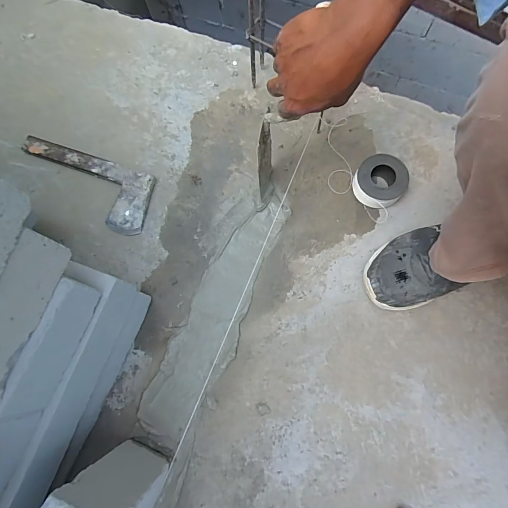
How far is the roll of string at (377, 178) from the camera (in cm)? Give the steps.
Endpoints: (352, 181), (409, 181)
True size ≈ 9.9 cm
Size in pixels = 409 − 352 = 57 px
Focal length ≈ 330 px
Depth = focal length × true size / size in pixels = 330 × 9.9 / 57 = 57.3 cm
